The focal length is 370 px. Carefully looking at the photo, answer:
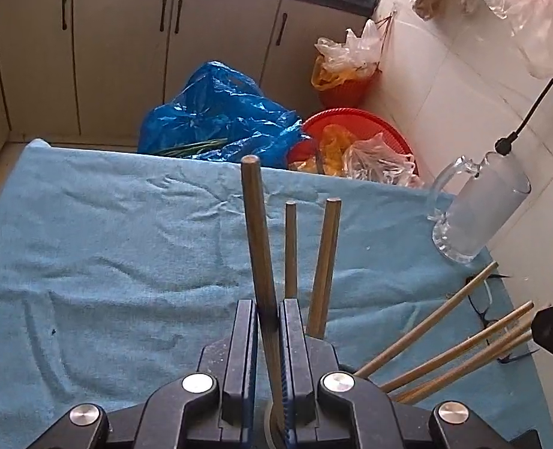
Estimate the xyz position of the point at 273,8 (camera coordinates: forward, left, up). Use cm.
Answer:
(111.1, 0.8, 74.2)

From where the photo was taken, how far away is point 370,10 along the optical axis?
114.4 cm

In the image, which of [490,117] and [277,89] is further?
[277,89]

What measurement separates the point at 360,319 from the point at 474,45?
2.287ft

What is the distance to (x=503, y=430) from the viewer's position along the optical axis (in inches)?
12.70

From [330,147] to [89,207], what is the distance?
630mm

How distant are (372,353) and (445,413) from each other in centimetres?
31.6

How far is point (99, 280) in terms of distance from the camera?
33.5cm

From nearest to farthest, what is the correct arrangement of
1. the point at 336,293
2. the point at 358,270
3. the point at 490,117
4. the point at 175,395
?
1. the point at 175,395
2. the point at 336,293
3. the point at 358,270
4. the point at 490,117

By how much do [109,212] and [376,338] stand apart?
1.078 feet

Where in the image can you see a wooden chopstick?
(258, 234)

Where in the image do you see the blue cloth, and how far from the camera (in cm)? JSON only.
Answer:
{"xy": [105, 247], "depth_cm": 36.2}

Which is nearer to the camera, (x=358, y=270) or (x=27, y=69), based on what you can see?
(x=358, y=270)

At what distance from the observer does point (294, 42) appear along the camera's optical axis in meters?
1.223

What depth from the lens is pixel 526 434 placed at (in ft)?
1.021

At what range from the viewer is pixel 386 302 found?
408 millimetres

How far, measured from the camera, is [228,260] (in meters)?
0.394

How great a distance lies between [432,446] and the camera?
63 mm

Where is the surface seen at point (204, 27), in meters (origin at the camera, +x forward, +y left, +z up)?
(1.135, 0.247, 0.682)
